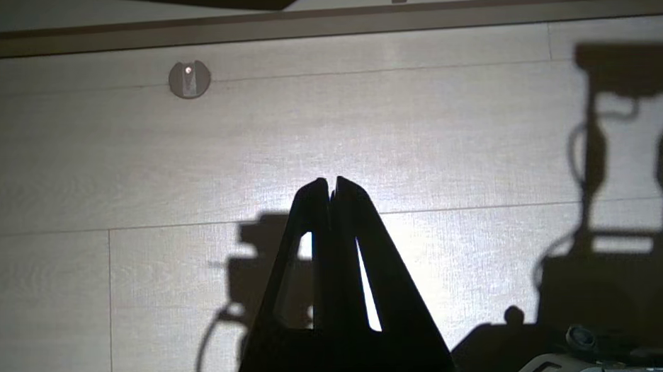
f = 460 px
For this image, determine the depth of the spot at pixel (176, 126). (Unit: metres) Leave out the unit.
0.624
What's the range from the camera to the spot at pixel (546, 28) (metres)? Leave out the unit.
0.674
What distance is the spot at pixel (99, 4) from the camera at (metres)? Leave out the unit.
0.565
